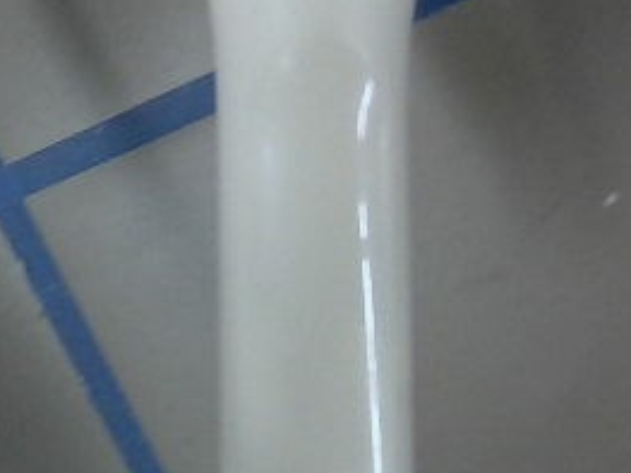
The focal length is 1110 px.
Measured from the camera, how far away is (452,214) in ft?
0.934

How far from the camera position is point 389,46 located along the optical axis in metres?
0.129

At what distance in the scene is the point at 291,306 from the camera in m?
0.127

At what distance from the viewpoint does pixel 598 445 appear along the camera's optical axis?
12.00 inches

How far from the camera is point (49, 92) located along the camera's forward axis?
0.279m

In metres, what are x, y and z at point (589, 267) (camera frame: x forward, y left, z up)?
(0.287, -0.068, -0.008)

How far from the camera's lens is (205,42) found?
0.894 ft

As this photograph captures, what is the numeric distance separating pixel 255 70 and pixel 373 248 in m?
0.024

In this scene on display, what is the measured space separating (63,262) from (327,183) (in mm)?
183

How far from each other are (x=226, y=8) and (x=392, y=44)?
20mm

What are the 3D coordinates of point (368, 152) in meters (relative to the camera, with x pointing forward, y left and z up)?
(0.128, -0.006, 0.010)

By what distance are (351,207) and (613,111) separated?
16.3cm

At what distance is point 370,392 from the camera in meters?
0.129

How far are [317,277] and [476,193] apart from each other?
0.528 ft

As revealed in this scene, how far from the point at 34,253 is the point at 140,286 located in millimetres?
30

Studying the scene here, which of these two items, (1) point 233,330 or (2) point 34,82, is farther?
(2) point 34,82

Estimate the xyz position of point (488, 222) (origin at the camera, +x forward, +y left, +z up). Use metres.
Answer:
(0.285, -0.043, 0.004)

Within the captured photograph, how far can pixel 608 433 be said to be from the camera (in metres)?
0.303

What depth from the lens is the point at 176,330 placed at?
300 mm
